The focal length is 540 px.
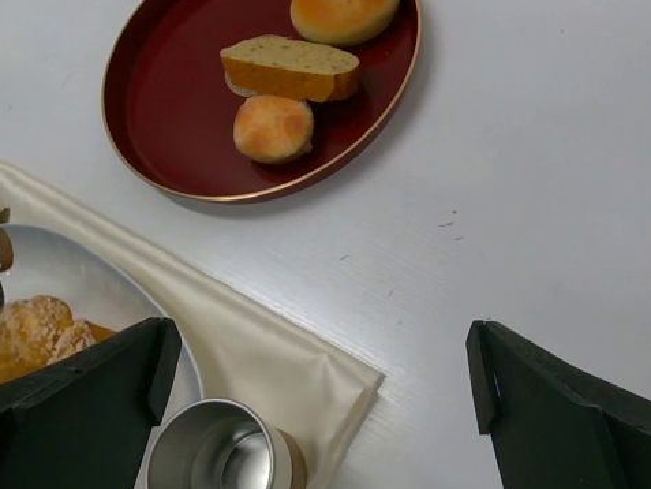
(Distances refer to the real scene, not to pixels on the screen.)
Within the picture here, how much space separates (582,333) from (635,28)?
25.3 centimetres

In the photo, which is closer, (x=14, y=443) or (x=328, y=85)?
(x=14, y=443)

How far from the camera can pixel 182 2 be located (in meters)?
0.560

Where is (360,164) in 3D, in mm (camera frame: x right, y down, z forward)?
(29, -64, 435)

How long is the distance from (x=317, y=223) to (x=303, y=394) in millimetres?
133

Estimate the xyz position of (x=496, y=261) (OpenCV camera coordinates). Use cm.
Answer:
(12.1, 1.2, 37.5)

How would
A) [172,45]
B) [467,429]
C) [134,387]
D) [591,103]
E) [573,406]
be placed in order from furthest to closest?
[172,45], [591,103], [467,429], [134,387], [573,406]

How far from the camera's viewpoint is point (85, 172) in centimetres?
51.2

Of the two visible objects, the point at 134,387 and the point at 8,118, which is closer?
the point at 134,387

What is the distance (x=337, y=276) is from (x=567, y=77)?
23.8cm

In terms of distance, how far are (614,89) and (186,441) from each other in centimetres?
39.3

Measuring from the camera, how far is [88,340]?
34.9cm

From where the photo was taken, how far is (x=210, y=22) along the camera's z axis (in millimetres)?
540

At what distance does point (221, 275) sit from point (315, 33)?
8.60 inches

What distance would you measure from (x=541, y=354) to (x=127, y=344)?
9.3 centimetres

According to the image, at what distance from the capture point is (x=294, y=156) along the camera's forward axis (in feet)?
1.414

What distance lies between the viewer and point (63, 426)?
0.320 ft

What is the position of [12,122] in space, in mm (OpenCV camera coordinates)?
(-326, -127, 568)

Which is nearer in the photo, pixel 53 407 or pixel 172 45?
pixel 53 407

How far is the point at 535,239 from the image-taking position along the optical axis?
373 millimetres

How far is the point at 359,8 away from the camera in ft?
1.468

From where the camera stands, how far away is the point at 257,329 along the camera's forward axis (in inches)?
15.46

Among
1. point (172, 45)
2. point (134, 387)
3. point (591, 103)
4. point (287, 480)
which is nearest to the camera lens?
point (134, 387)
